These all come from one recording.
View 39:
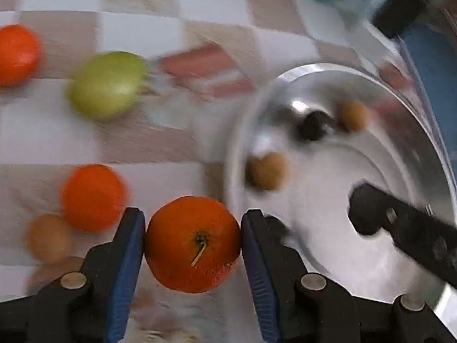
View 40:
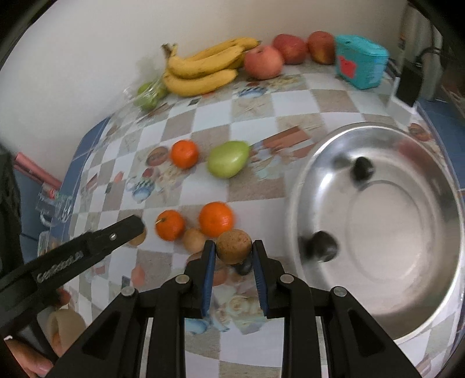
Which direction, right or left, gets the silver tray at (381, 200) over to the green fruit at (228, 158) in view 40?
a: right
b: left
b

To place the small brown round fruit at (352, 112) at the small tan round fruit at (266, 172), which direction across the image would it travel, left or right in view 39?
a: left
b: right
a

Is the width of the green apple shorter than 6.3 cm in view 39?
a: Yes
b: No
a

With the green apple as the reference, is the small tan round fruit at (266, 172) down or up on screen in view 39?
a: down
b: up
a

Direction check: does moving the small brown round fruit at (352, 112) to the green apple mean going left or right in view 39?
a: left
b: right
a

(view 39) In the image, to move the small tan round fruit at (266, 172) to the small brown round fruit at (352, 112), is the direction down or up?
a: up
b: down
a

